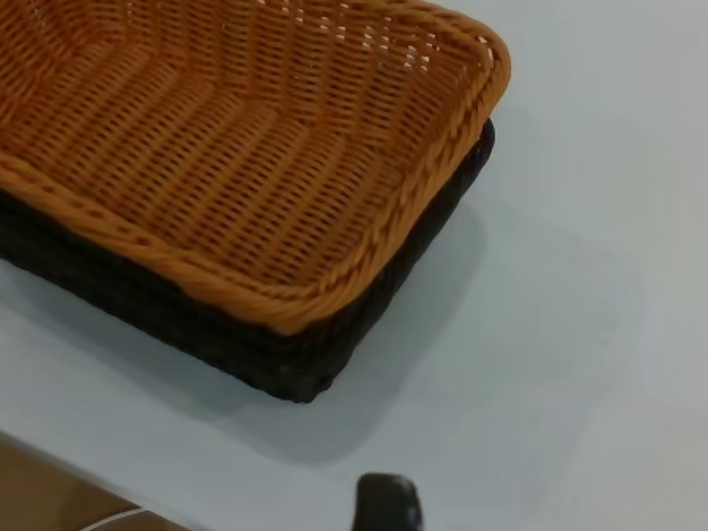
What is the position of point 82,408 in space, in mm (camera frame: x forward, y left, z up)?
(521, 150, -79)

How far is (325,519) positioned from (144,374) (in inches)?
5.19

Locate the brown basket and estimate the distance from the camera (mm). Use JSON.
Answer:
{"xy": [172, 114], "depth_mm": 589}

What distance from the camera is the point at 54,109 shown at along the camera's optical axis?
586 millimetres

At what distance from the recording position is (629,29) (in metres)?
0.684

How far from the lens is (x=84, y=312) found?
555mm

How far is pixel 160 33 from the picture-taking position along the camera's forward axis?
0.601 m

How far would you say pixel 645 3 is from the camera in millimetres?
698

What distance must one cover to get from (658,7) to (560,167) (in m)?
0.166

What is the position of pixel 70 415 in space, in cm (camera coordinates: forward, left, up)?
(52.0, 15.6, -8.3)

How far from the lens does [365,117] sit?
559mm

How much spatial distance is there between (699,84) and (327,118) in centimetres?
25.7

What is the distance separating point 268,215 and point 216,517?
0.557 feet

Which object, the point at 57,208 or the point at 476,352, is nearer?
the point at 57,208

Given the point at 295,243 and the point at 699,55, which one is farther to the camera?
the point at 699,55

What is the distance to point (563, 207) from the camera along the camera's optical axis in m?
0.599

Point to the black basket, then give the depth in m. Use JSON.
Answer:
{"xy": [267, 349], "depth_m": 0.445}

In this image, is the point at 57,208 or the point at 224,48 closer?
the point at 57,208

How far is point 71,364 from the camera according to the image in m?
0.536
